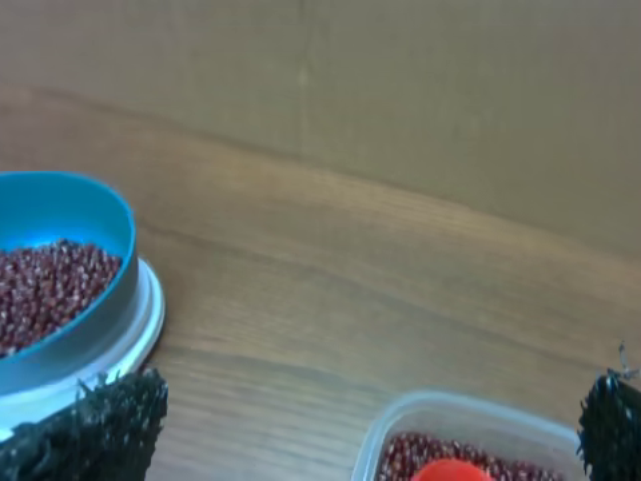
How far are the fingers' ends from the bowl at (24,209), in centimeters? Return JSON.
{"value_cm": 36.9}
